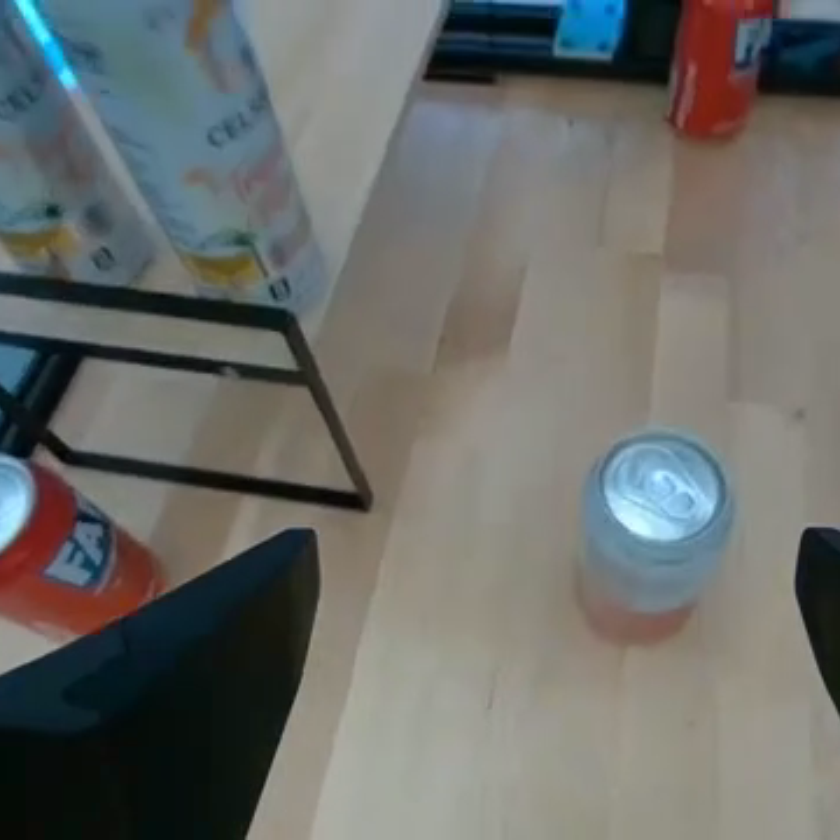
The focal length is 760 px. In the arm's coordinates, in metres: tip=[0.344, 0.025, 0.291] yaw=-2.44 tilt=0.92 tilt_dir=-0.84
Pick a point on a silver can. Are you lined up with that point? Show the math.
Silver can: pixel (656, 493)
Where the gripper would land if lowered vertically: (532, 803)
Offset right in the picture ≈ 0.055 m
Offset up in the picture ≈ 0.103 m
Picture right, in the arm's axes = (cos(yaw), sin(yaw)) = (cos(-2.44), sin(-2.44)) = (-0.764, -0.645)
Picture up, in the arm's axes = (-sin(yaw), cos(yaw)) = (0.645, -0.764)
Move = offset right * picture right + offset up * picture up = 0.055 * (-0.764, -0.645) + 0.103 * (0.645, -0.764) = (0.024, -0.114) m
New position = tip + move = (0.344, 0.025) + (0.024, -0.114) = (0.368, -0.089) m
Distance to move = sqrt(0.024^2 + (-0.114)^2) = 0.116 m
Lined up (within 0.02 m)? 0.116 >= 0.02, so no
